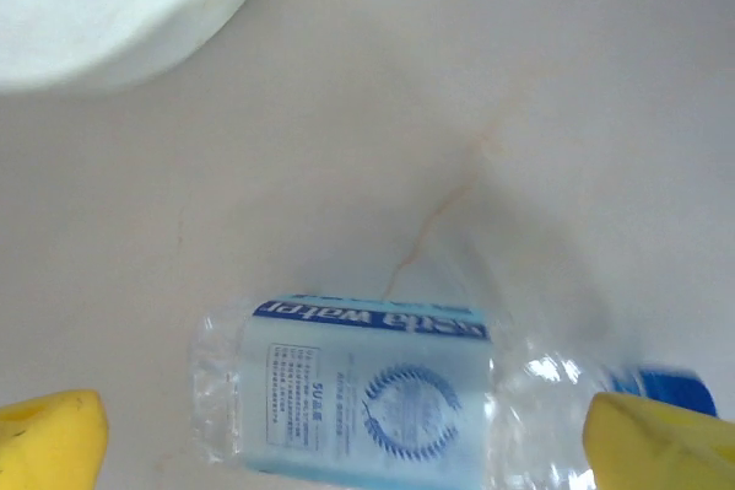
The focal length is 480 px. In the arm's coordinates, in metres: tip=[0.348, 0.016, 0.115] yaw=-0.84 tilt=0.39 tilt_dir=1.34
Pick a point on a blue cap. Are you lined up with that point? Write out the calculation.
Blue cap: at (679, 388)
Where the gripper would land: (386, 330)
Gap right in the picture ≈ 0.085 m
Gap up in the picture ≈ -0.014 m
Picture right, in the arm's axes = (cos(yaw), sin(yaw)) = (cos(-0.84), sin(-0.84)) = (0.667, -0.745)
Picture up, in the arm's axes = (-sin(yaw), cos(yaw)) = (0.745, 0.667)
Move = gap right × picture right + gap up × picture up = 0.085 × (0.667, -0.745) + (-0.014) × (0.745, 0.667) = (0.046, -0.073) m
Target = tip + move = (0.348, 0.016) + (0.046, -0.073) = (0.394, -0.057) m
Length of the move = √(0.046² + (-0.073)²) = 0.086 m
Lined up (within 0.02 m)? 0.086 ≥ 0.02, so no
